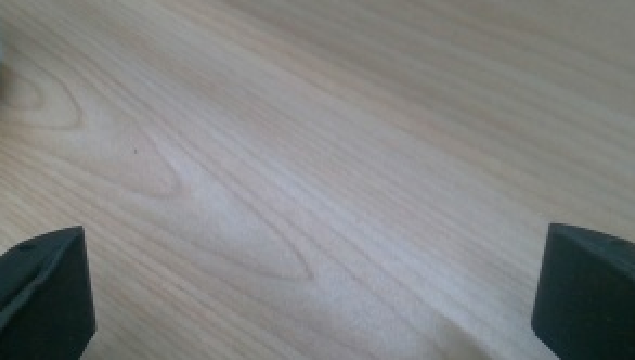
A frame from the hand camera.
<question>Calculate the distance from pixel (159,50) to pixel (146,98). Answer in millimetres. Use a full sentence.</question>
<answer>The actual distance between pixel (159,50) and pixel (146,98) is close to 24 mm.</answer>
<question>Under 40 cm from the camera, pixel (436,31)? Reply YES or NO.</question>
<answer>YES</answer>
